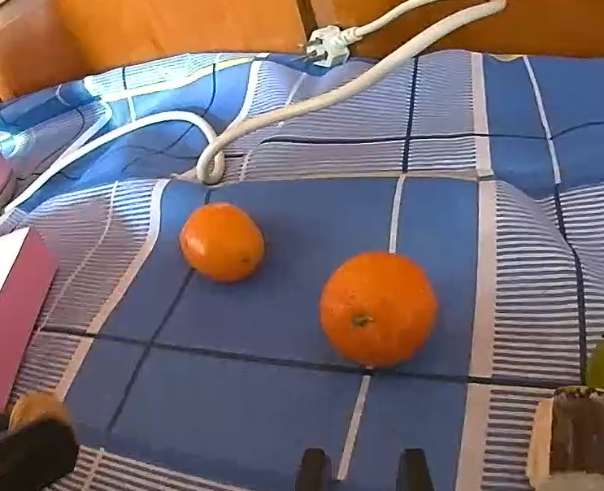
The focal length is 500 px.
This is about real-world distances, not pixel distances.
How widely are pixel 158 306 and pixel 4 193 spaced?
0.809 feet

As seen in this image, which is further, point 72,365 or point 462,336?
point 72,365

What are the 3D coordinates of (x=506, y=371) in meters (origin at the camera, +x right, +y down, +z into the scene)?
(0.069, 0.041, 0.155)

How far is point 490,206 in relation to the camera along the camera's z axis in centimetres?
20.8

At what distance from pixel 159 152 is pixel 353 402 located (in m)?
0.24

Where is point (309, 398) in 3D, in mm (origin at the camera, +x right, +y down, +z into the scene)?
(2, 53, 168)

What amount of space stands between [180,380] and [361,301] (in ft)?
0.27

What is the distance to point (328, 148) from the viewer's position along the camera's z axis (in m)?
0.28

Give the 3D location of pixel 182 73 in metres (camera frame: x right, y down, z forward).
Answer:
(-0.105, -0.150, 0.407)

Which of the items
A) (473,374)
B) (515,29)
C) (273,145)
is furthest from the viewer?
(515,29)

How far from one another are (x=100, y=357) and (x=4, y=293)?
0.06 meters

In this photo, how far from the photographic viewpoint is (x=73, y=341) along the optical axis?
219 millimetres

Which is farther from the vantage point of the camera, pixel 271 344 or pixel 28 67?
pixel 28 67

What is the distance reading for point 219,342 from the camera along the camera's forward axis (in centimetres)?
19.7

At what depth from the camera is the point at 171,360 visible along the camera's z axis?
19.6cm

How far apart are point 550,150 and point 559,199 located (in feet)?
0.14

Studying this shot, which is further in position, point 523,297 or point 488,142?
point 488,142

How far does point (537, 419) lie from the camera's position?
0.391ft

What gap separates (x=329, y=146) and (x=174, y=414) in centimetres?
17.2

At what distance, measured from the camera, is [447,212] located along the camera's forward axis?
0.21 m

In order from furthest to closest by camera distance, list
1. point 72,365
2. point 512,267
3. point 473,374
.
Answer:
1. point 72,365
2. point 512,267
3. point 473,374

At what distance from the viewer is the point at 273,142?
11.67 inches

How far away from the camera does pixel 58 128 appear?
0.46m
